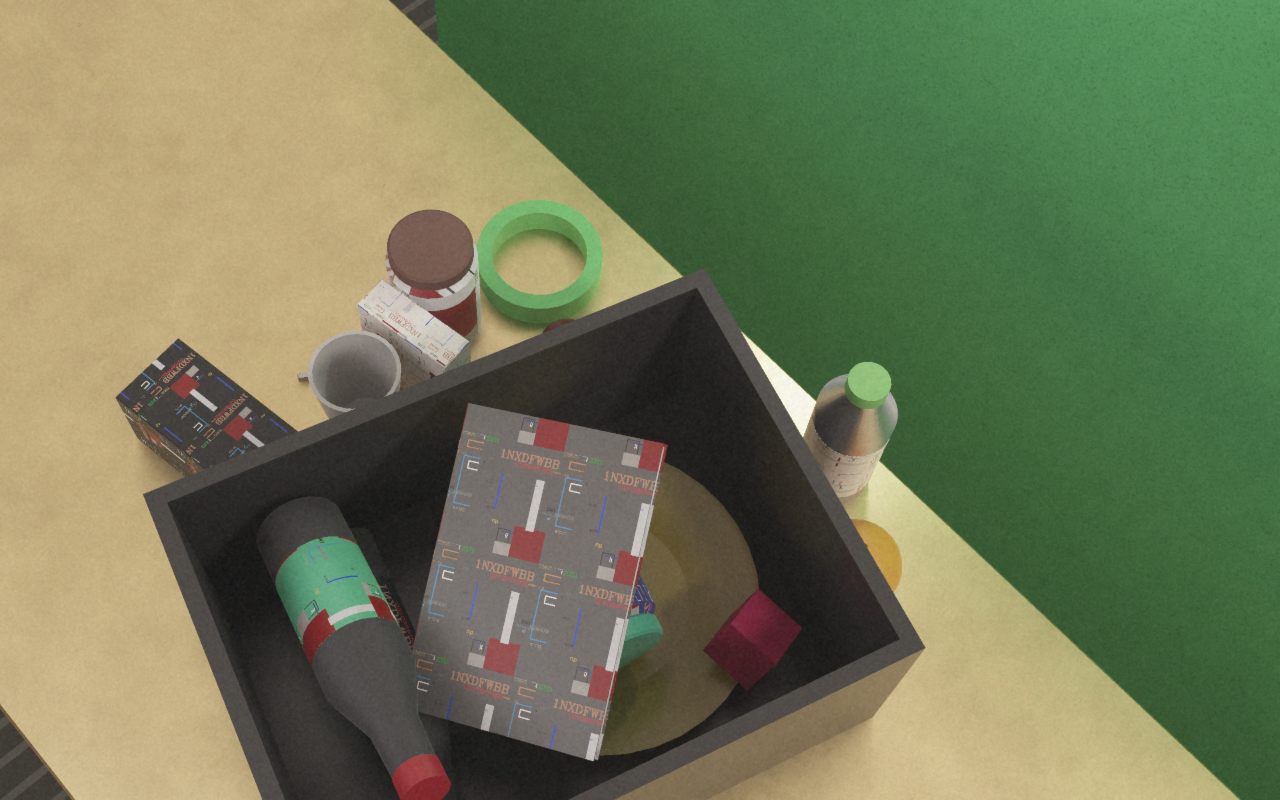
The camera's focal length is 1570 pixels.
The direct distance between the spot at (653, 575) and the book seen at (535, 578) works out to 0.172 m.
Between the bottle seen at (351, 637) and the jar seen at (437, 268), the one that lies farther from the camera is the jar.
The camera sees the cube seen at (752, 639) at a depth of 1.063 m.
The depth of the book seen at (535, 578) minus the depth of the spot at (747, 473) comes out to -0.150 m.
